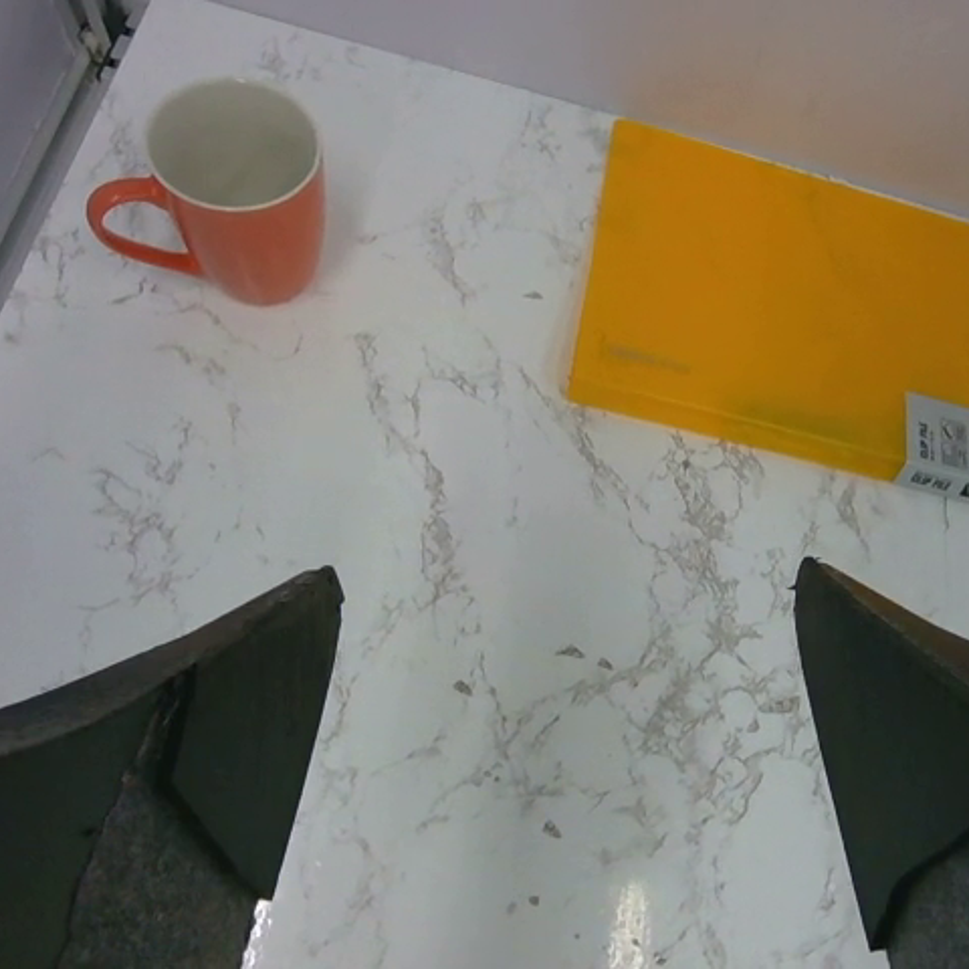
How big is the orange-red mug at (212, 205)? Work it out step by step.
Actual size: about 10.8 cm
Edge pixels: (187, 271), (259, 84)
Apparent size = sqrt((259 - 187)^2 + (271 - 84)^2) = 200 px
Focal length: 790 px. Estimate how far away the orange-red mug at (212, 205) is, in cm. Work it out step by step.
Distance from the camera = focal length * actual size / apparent size = 790 * 10.8 / 200 = 42.7 cm
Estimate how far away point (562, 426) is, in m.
0.485
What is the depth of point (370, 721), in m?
0.404
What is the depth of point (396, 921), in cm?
37.6
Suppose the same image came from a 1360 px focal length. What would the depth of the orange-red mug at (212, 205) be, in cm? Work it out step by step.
Distance from the camera = focal length * actual size / apparent size = 1360 * 10.8 / 200 = 73.4 cm
